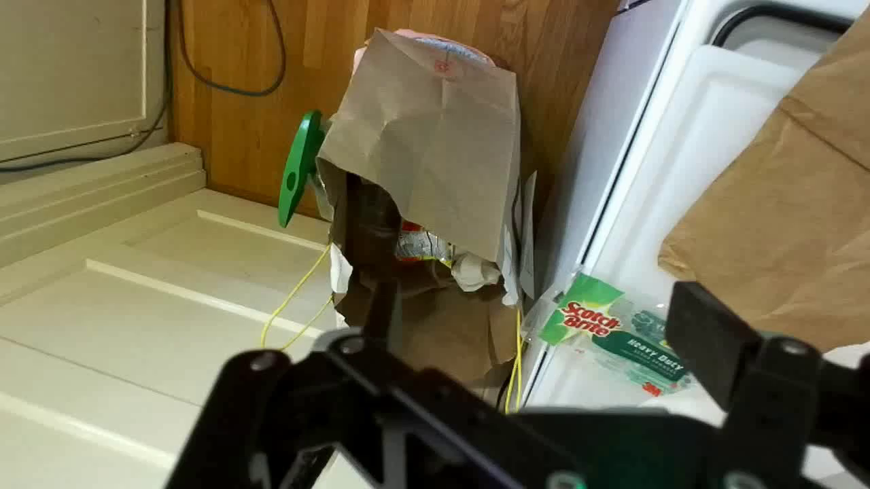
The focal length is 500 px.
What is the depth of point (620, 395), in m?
0.426
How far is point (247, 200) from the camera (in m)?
1.586
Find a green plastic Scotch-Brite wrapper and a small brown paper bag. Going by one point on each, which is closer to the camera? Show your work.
Green plastic Scotch-Brite wrapper: at (599, 324), depth ≈ 39.7 cm
Small brown paper bag: at (769, 240), depth ≈ 34.6 cm
Compare the depths: 34.6 < 39.7
Answer: small brown paper bag
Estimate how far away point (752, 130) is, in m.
0.330
